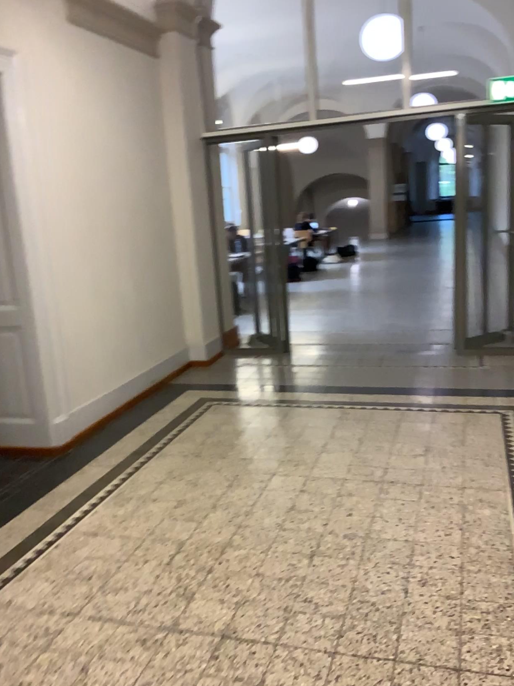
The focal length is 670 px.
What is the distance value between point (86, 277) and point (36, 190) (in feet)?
2.44

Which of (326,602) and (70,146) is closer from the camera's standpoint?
(326,602)

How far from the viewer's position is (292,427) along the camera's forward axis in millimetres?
4504

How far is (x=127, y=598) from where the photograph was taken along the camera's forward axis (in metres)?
2.63

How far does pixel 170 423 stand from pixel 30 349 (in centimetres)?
111

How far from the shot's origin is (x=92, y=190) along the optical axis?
4.78 meters

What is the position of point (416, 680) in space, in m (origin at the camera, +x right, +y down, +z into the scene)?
(0.50, 1.06, 2.10)

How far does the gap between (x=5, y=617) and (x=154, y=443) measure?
1.90m

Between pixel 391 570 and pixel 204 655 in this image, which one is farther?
pixel 391 570

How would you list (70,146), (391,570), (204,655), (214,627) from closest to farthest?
(204,655)
(214,627)
(391,570)
(70,146)

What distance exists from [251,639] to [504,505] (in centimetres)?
151

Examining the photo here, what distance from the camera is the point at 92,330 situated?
479 centimetres

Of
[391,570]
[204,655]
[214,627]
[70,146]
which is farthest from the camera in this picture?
[70,146]

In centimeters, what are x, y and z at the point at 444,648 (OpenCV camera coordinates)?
(63, 102, 223)

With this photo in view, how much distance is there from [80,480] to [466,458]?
2.23 metres

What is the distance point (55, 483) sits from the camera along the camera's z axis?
152 inches

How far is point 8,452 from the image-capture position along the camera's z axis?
4436 millimetres

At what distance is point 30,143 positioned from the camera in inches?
162

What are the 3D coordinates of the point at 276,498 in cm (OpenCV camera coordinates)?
(10, 81, 345)

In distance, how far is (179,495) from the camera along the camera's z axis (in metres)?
3.55

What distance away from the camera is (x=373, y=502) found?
3.34 meters

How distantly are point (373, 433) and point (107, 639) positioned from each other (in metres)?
2.36
